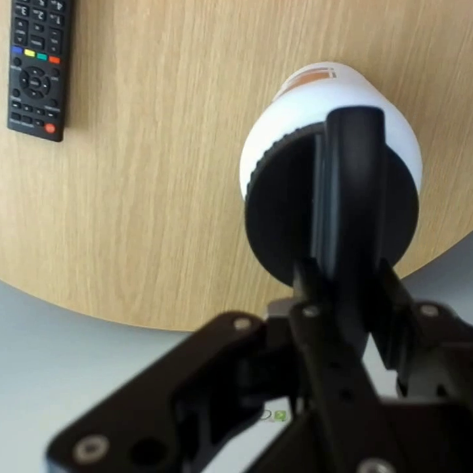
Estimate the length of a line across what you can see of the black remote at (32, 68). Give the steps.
Physical size ≈ 5.1 cm
Opposite edges: (9, 67), (67, 71)
Size in pixels = √((67 - 9)² + (71 - 67)²) = 58 px
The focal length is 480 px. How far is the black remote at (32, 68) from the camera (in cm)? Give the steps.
Distance from the camera = focal length · physical size / size in pixels = 480 · 5.1 / 58 = 42.2 cm
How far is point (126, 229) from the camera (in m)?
0.49
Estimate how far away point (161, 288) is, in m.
0.52
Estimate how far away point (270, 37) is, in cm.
40.4
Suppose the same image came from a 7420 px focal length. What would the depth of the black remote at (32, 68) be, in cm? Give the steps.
Distance from the camera = focal length · physical size / size in pixels = 7420 · 5.1 / 58 = 652.4 cm
